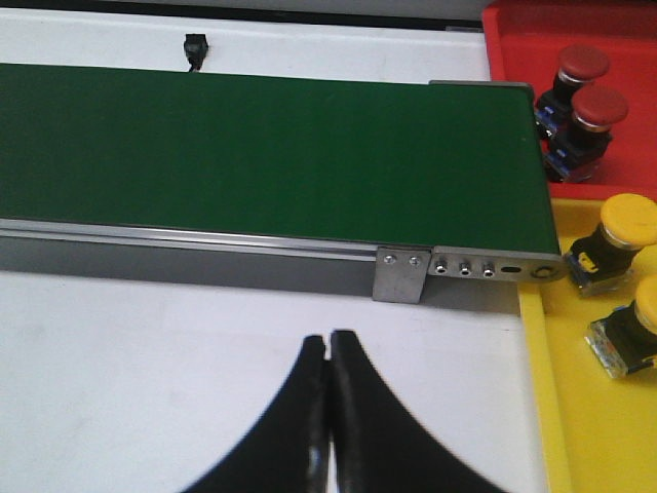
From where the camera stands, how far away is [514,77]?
0.493 m

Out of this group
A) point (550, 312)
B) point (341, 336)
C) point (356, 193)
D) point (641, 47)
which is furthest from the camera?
point (641, 47)

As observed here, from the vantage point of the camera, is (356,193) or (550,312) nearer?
(356,193)

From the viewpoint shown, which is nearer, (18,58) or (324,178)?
(324,178)

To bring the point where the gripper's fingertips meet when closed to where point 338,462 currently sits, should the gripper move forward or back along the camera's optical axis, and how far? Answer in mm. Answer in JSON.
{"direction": "back", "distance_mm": 25}

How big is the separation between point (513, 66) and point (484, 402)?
33.8 centimetres

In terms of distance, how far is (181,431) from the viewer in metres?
0.316

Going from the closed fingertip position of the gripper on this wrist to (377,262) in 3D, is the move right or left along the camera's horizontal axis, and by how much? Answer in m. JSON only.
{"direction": "right", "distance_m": 0.030}

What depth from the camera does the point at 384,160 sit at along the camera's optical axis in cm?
34.6

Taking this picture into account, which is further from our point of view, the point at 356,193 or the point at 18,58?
the point at 18,58

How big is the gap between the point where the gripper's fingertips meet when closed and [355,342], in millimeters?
13

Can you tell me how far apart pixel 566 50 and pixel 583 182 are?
0.105 meters

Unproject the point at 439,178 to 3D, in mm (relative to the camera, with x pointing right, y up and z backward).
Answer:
(76, 38, -336)

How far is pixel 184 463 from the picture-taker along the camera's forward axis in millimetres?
306

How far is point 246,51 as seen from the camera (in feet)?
1.723

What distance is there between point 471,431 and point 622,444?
0.089 meters

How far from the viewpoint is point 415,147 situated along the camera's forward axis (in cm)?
35.2

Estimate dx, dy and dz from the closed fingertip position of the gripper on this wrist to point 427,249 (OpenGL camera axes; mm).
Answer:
(59, 23, -189)

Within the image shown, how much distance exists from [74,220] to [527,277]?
0.936ft

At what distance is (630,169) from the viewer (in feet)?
1.388

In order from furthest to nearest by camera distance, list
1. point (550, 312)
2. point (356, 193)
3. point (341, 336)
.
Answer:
point (550, 312) > point (356, 193) > point (341, 336)

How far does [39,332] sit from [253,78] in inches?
9.46

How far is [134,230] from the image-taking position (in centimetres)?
31.9

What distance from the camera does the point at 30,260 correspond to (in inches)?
14.36

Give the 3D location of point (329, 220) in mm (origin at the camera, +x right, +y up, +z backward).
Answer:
(2, 9, -318)

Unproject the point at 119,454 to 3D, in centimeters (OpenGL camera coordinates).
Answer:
(-12.5, -13.3, -30.9)

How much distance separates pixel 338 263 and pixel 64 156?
0.670 feet
